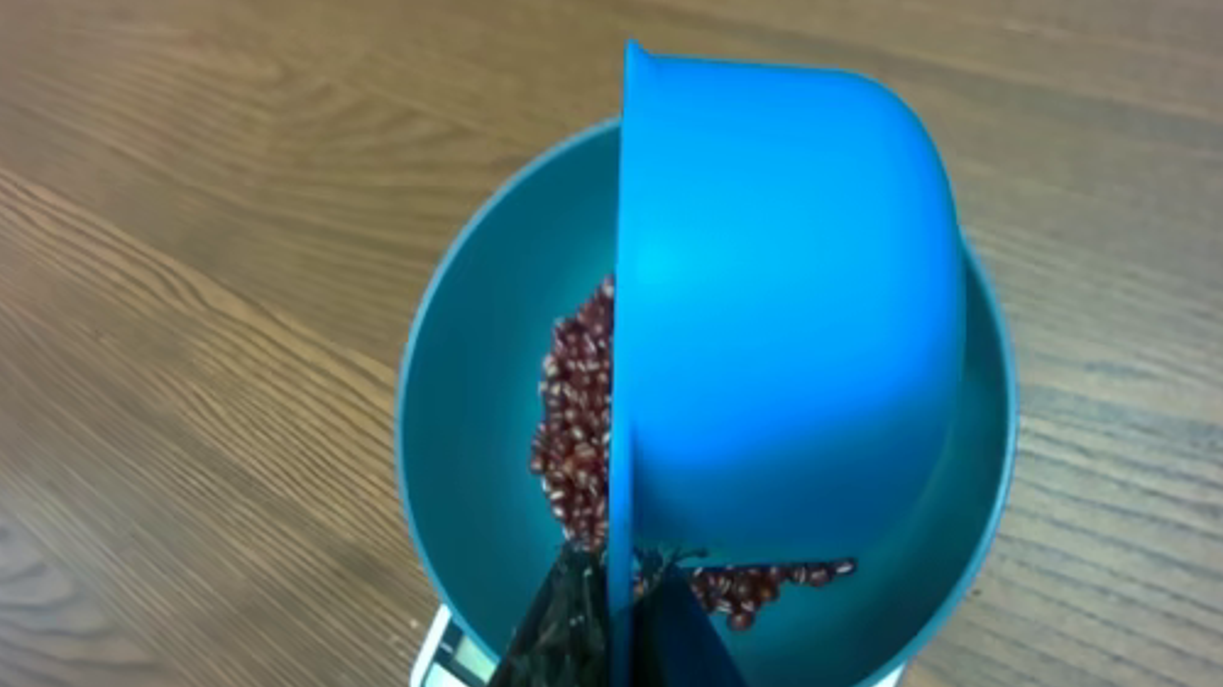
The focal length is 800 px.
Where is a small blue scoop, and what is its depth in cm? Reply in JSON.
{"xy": [786, 228], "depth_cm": 9.8}
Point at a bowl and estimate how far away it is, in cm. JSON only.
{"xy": [532, 255], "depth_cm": 26.4}
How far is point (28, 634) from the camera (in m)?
0.384
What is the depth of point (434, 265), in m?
0.371
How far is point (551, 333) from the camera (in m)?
0.281
